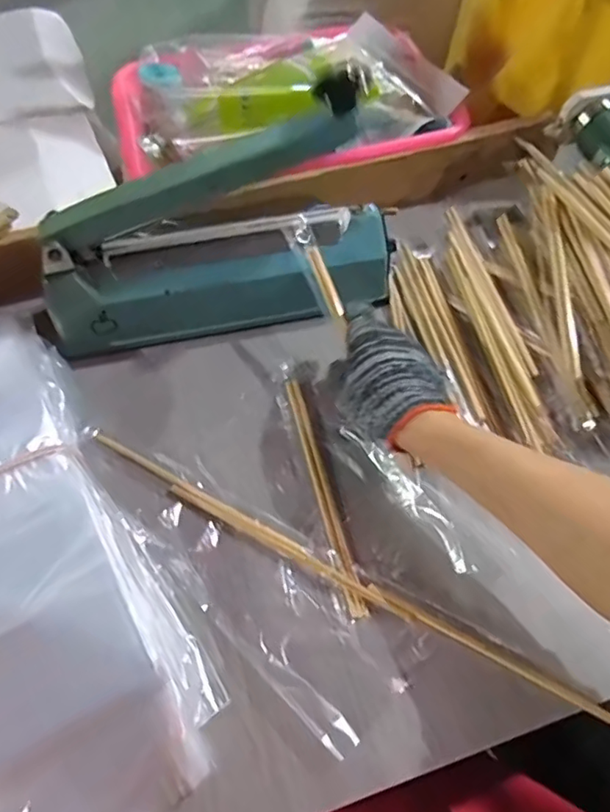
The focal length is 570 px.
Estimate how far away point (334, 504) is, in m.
0.452
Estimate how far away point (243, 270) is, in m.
0.438
